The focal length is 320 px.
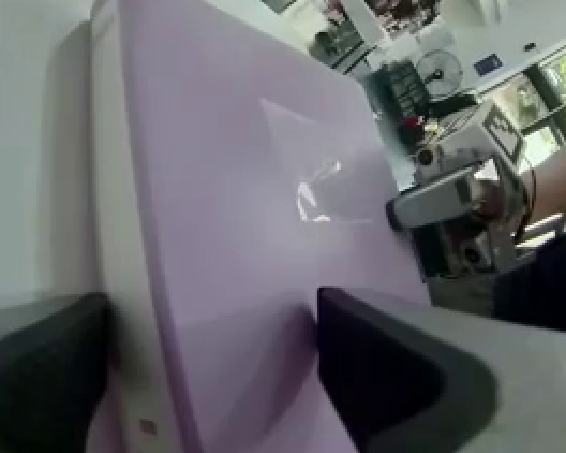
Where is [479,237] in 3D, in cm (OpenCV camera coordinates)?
(18.4, 1.7, 30.0)

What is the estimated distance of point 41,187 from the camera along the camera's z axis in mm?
95

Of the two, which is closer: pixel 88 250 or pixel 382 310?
pixel 382 310

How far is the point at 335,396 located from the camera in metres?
0.096

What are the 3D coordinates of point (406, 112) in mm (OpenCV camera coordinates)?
(1846, -1567, 4517)

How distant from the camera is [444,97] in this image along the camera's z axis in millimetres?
4407

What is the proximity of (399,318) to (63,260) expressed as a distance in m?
0.102

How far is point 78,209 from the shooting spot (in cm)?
10.6

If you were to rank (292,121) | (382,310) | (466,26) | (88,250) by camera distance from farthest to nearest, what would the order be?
(466,26) > (292,121) > (88,250) > (382,310)

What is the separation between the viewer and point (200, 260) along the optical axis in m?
0.092

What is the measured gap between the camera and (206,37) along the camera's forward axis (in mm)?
107

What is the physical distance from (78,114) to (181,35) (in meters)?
0.057

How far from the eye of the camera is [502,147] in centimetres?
28.6

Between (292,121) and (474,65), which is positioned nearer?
(292,121)

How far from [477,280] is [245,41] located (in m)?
0.320

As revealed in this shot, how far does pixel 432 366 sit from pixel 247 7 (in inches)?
13.77

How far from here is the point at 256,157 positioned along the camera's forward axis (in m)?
0.115

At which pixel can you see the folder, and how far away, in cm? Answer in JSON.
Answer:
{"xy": [219, 243], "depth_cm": 9.9}
